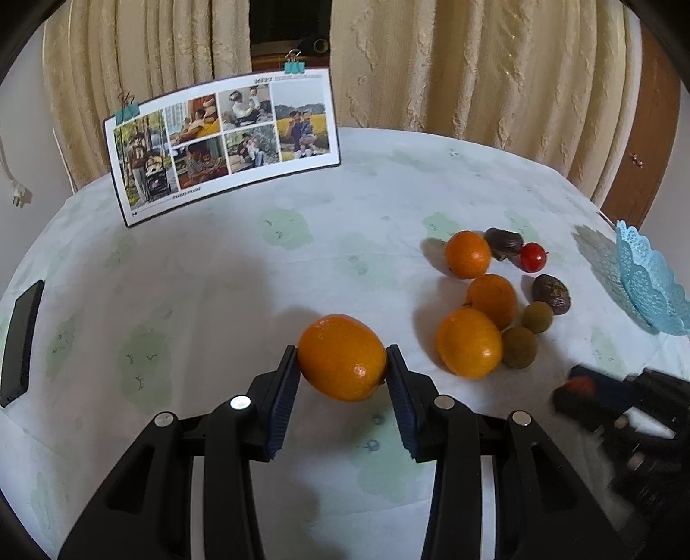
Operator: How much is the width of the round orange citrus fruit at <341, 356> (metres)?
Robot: 0.039
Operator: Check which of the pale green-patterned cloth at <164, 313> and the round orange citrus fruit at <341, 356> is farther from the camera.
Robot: pale green-patterned cloth
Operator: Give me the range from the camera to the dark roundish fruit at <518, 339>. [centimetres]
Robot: 13.9
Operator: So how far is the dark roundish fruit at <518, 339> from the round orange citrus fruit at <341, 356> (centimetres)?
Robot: 11.9
